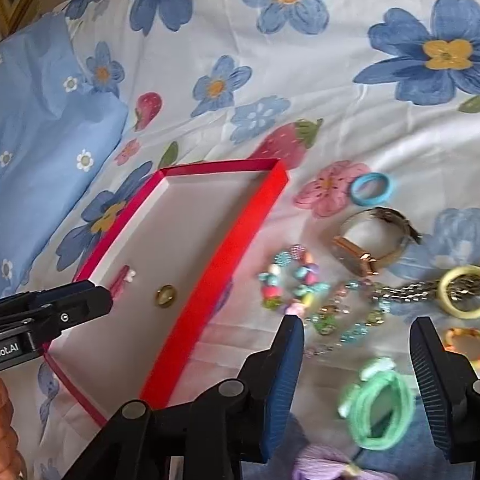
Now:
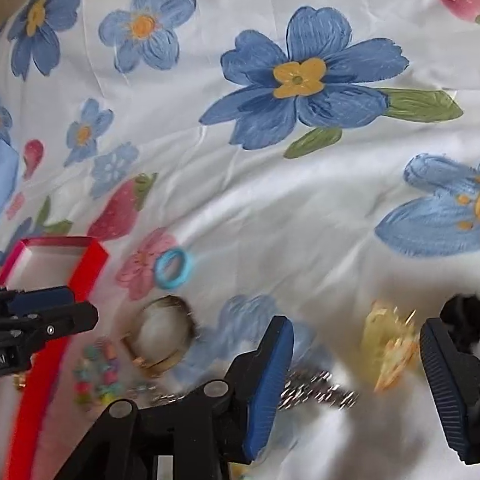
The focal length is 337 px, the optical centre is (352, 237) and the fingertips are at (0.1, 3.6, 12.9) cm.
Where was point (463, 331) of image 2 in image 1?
out of view
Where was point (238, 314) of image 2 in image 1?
[453, 222]
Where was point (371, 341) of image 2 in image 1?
out of view
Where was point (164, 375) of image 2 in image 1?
[380, 272]
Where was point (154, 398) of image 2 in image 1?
[372, 293]
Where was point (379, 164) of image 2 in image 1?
out of view
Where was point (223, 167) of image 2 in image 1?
[400, 116]
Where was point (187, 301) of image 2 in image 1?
[399, 212]
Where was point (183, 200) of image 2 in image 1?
[365, 139]
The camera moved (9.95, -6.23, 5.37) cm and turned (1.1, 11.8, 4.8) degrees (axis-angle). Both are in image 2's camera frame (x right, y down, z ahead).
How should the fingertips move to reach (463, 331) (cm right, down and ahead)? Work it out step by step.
Match in image 1: out of view, so can't triangulate
Depth ≈ 15.3 cm
Right of the camera ≈ 5.4 cm
Down from the camera ≈ 4.6 cm
From the fingertips = (right, down, depth) − fingertips = (5.4, 4.6, 15.3) − (0.1, 3.6, 12.9) = (5.3, 1.0, 2.4) cm
Between the fingers? no
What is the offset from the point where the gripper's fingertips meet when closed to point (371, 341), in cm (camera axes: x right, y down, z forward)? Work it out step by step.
Match in image 1: out of view, so can't triangulate
Depth ≈ 15.9 cm
Right of the camera ≈ 0.9 cm
Down from the camera ≈ 5.1 cm
From the fingertips = (right, down, depth) − fingertips = (0.9, 5.1, 15.9) − (0.1, 3.6, 12.9) = (0.8, 1.5, 3.0) cm
Between the fingers? no
